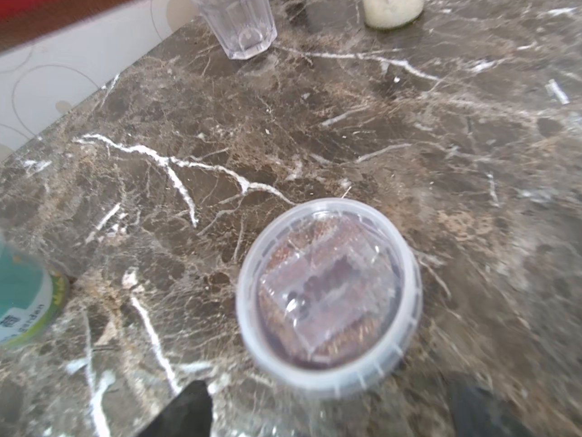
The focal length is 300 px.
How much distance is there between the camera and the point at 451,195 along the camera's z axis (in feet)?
0.590

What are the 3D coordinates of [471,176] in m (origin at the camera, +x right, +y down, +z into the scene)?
(0.117, -0.025, 0.182)

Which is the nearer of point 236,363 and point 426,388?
point 426,388

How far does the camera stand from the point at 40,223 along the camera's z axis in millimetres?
310

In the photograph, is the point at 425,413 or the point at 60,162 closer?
the point at 425,413

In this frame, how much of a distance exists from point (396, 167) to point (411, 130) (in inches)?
1.37

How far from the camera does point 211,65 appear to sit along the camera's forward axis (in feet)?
1.230

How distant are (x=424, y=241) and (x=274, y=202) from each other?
108 mm

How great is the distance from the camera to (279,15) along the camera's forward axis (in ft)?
1.282

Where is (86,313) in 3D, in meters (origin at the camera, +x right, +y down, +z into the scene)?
(-0.139, 0.062, 0.232)

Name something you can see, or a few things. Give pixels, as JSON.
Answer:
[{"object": "drinking glass", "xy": [239, 16]}]

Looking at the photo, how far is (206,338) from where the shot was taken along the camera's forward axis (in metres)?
0.189

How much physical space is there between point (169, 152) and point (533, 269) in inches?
11.80

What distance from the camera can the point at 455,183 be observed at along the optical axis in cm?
18.3

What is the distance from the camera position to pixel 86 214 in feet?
0.964

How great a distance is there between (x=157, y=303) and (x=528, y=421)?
213 mm

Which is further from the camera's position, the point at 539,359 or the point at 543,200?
the point at 543,200

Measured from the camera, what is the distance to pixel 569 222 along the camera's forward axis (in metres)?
0.147
